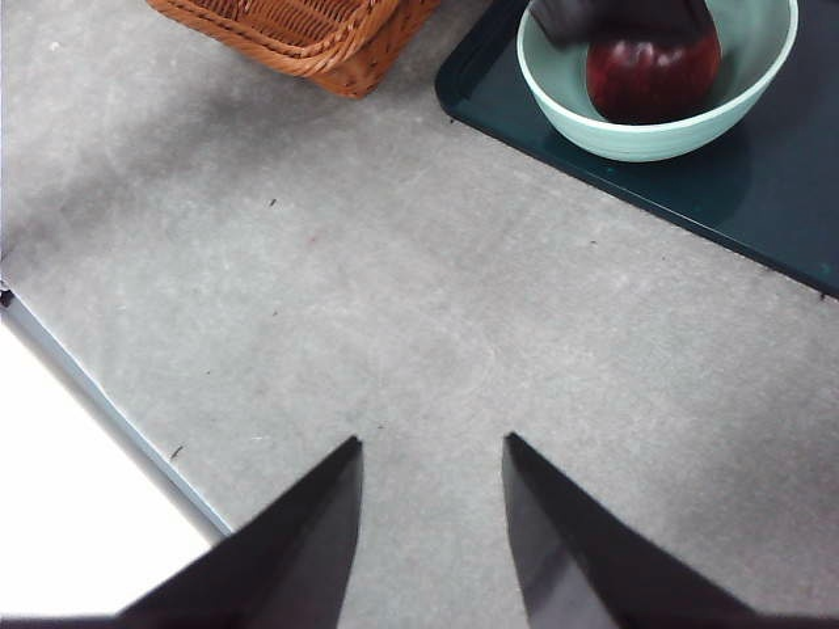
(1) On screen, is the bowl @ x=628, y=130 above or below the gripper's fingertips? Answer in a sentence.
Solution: In the image, the bowl @ x=628, y=130 is above the gripper's fingertips.
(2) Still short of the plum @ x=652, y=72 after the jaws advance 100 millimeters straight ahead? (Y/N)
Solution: Y
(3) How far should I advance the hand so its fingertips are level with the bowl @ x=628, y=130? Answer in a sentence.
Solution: The remaining forward travel before the fingers are even with the bowl @ x=628, y=130 is 16.7 centimeters.
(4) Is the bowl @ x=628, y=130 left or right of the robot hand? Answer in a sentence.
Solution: In this image, the bowl @ x=628, y=130 sits on the gripper's right.
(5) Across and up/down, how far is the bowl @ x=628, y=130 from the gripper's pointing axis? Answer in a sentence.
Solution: The alignment correction needed for the bowl @ x=628, y=130 in the tool frame is 8.7 centimeters right and 5.3 centimeters up.
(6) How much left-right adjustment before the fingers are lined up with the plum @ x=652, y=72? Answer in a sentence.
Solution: Lining my fingers up with the plum @ x=652, y=72 takes a sideways move of 10.1 centimeters right.
